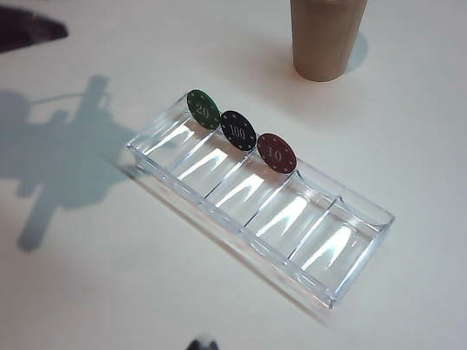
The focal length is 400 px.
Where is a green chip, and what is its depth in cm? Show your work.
Location: (203, 109)
Edges: (190, 91), (217, 127)
Size in the image = √((217 − 190)² + (127 − 91)²) = 45 px
Physical size ≈ 3.8 cm
Depth = focal length × physical size / size in the image = 400 × 3.8 / 45 = 33.8 cm
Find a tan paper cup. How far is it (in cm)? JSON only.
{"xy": [327, 7], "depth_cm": 30.8}
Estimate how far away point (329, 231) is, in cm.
30.2
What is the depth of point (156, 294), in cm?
28.7
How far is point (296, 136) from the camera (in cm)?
35.4
